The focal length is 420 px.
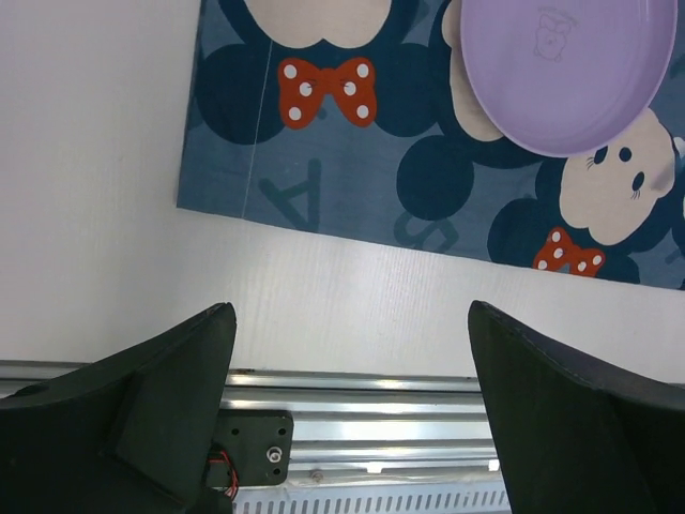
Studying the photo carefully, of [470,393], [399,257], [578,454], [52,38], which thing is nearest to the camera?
[578,454]

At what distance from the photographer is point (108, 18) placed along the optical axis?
0.278 m

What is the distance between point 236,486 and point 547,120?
0.425 metres

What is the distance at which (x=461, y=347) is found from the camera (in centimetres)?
40.1

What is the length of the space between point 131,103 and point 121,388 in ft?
0.902

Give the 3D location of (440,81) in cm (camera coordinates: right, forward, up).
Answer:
(7.5, 33.7, 14.2)

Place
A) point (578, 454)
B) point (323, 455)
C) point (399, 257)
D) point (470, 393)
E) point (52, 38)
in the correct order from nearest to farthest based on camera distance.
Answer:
point (578, 454) < point (52, 38) < point (399, 257) < point (323, 455) < point (470, 393)

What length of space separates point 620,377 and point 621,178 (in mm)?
396

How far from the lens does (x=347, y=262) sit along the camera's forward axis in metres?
0.355

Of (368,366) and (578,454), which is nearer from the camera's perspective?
(578,454)

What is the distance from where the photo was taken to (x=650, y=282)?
43.5cm

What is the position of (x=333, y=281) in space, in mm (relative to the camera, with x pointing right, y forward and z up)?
(-12, 356, -20)

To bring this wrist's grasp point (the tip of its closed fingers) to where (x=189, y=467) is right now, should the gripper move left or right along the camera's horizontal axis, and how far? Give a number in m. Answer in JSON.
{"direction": "left", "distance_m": 0.042}

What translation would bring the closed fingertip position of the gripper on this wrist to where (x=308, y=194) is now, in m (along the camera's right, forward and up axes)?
(-0.032, 0.184, 0.069)

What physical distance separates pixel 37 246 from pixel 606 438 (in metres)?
0.354

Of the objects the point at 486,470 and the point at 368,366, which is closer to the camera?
the point at 368,366

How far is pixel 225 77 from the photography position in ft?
0.987

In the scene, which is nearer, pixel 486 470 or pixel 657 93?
pixel 657 93

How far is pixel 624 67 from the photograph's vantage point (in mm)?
366

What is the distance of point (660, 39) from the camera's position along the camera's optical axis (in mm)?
354

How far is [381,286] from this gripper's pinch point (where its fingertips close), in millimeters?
220

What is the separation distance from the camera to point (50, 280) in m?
0.305

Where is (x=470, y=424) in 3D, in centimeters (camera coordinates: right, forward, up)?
(12.4, 42.2, -17.0)

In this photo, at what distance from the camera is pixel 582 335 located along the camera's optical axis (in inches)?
17.04

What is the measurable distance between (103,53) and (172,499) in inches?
11.67

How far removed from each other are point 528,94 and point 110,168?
0.337 meters

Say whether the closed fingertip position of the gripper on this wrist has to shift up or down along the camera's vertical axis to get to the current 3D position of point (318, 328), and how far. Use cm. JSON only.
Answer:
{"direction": "down", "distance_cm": 4.2}
